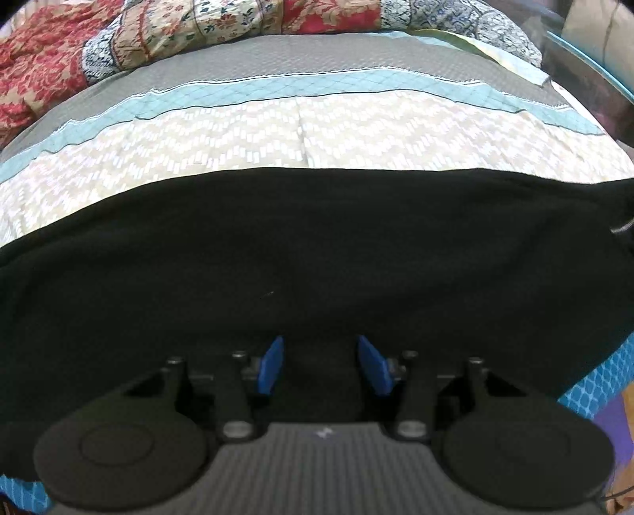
which one closer to camera, the patterned bedspread located at (277, 138) or the pants located at (300, 246)?
pants
Give the depth of the spot at pixel (197, 44) relative to the camera. Answer in inches. Leave out the unit.
16.5
How far is the pants located at (300, 246) away from the patterned bedspread located at (277, 138) (inches)? Leave out the unit.
6.4
Ranking the spot at pixel (400, 469) and the spot at pixel (279, 146) by distance from the camera, which comes out farther?
spot at pixel (279, 146)
Could you check if the spot at pixel (404, 153) is closer to the camera than 16 inches? True or false?
true
From the camera's point of view, is the spot at pixel (142, 58) more than 9 inches away? True or false?
true
